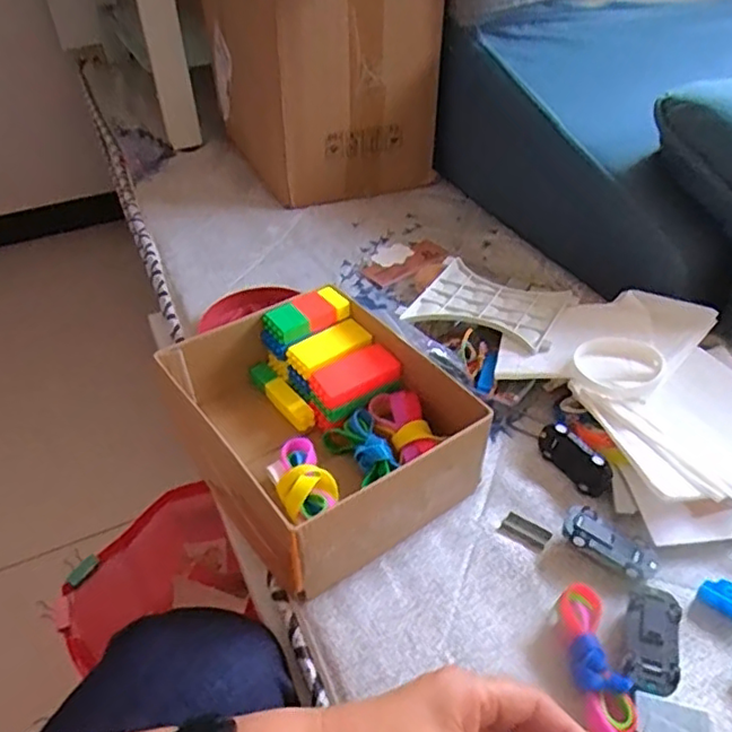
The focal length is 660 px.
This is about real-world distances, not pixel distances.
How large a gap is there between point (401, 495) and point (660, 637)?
0.584 feet

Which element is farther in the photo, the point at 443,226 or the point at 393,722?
the point at 443,226

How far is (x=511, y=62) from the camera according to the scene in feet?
2.565

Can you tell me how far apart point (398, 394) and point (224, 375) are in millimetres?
152

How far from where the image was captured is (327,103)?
801 mm

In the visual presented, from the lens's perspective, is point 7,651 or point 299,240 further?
point 7,651

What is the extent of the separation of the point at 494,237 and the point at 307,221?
0.236 metres

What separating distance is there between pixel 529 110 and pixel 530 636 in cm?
59.9

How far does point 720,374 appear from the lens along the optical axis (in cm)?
53.7

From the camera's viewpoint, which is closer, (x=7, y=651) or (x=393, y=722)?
(x=393, y=722)

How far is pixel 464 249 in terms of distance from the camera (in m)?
0.793

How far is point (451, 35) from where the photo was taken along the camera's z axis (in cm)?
83.0

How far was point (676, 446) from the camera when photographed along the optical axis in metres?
0.493

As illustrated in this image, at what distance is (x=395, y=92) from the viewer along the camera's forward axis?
0.825 metres

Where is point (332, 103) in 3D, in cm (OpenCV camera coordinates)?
(-4.1, -32.0, 80.4)

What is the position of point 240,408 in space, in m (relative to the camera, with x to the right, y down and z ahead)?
(-0.109, 0.037, 0.568)

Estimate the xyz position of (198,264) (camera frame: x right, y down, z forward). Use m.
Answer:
(-0.194, -0.117, 0.765)

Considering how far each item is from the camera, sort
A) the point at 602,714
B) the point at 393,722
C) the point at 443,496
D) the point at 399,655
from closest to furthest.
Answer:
the point at 393,722, the point at 602,714, the point at 399,655, the point at 443,496

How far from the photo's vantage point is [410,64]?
807 millimetres

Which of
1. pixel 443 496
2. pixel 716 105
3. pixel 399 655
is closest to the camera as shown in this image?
pixel 399 655

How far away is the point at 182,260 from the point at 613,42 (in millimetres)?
594

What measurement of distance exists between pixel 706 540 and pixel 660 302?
0.227 metres

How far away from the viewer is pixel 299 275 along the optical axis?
2.446ft
